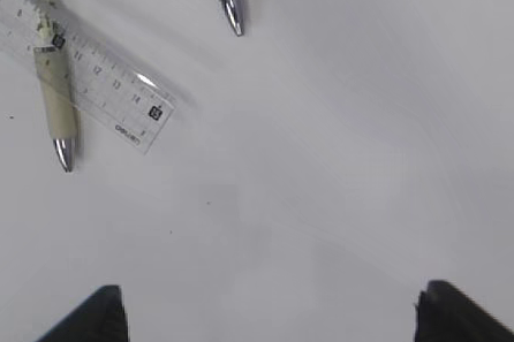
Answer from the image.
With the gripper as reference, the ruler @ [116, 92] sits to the left.
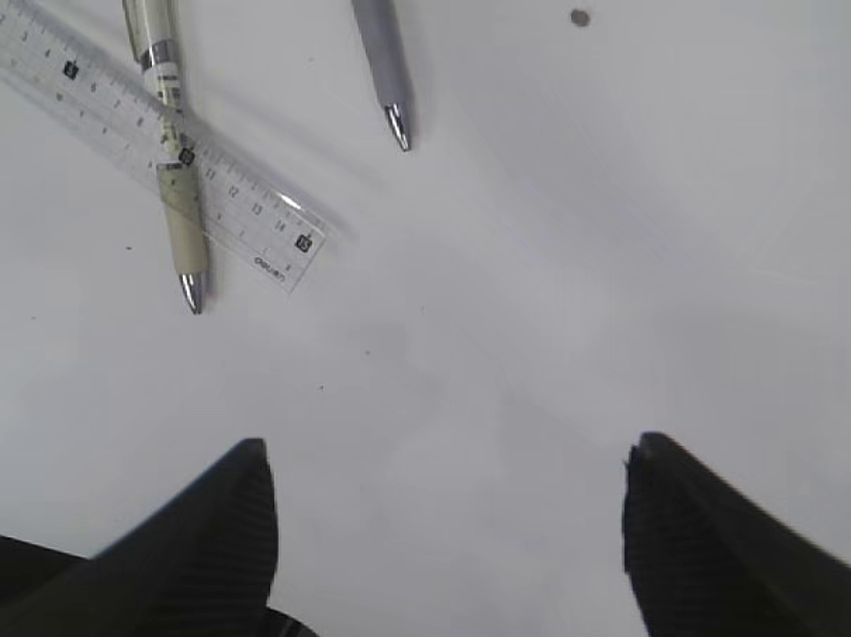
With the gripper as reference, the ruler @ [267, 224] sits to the left.
